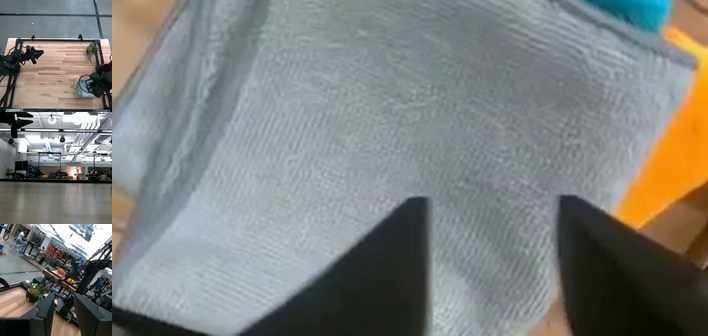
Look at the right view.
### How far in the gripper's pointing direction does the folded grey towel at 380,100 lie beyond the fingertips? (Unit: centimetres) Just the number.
6.6

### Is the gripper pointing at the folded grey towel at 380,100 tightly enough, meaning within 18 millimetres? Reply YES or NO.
NO

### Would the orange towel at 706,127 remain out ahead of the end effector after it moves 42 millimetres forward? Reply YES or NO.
YES

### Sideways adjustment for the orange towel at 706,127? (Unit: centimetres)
7.8 to the right

